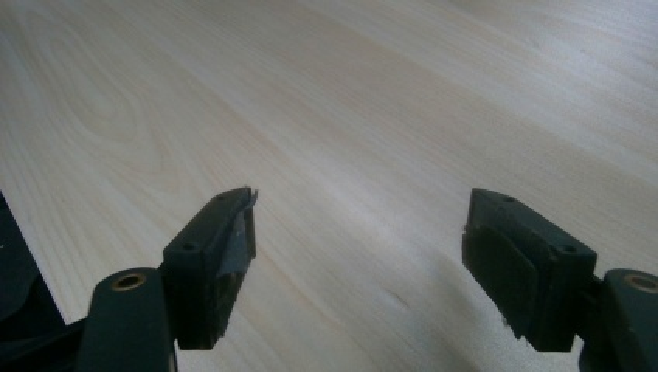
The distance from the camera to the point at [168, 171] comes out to 0.16 m.
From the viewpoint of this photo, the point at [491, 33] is 0.18 m away.
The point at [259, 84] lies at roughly 0.18 m from the camera.
